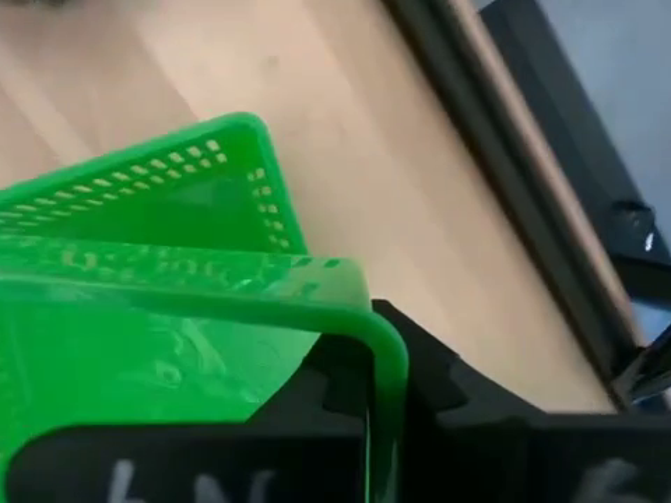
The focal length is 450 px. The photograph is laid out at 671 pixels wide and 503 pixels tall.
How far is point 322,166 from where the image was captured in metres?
0.21

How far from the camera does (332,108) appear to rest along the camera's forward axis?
0.21 meters

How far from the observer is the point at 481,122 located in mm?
212

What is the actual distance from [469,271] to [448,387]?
16.6 cm

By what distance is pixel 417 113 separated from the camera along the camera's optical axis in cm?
21.3

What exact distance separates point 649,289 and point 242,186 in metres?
0.21

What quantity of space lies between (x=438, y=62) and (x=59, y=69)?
16.8cm

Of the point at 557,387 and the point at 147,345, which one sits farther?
the point at 557,387

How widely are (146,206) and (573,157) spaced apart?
207 mm

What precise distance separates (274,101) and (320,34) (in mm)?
37

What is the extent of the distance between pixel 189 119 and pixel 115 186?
44mm

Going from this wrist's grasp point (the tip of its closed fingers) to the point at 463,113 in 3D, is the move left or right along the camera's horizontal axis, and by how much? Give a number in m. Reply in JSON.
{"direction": "right", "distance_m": 0.052}

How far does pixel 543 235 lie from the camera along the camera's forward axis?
8.69 inches

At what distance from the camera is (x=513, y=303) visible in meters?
0.23

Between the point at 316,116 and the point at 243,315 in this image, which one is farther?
the point at 316,116

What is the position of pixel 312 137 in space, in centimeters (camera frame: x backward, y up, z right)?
(-20.7, 5.2, -1.1)

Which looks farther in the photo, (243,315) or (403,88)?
(403,88)

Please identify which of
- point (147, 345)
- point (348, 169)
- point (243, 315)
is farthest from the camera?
point (348, 169)

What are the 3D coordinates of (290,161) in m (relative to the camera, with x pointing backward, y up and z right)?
(-0.206, 0.041, -0.021)

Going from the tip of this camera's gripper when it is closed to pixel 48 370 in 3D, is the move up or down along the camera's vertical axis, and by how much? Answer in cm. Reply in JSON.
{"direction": "down", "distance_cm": 2.8}

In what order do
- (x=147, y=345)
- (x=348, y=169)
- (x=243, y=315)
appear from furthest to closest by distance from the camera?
(x=348, y=169)
(x=147, y=345)
(x=243, y=315)

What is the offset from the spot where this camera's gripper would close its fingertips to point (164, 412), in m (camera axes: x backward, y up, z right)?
(-0.069, -0.046, -0.077)

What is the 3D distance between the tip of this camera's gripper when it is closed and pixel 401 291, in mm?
112

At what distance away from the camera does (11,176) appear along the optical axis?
19.1 cm

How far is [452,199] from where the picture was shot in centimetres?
21.9

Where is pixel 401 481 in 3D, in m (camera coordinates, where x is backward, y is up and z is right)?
(-0.074, -0.038, 0.011)

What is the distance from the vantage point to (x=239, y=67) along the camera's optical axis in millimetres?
200
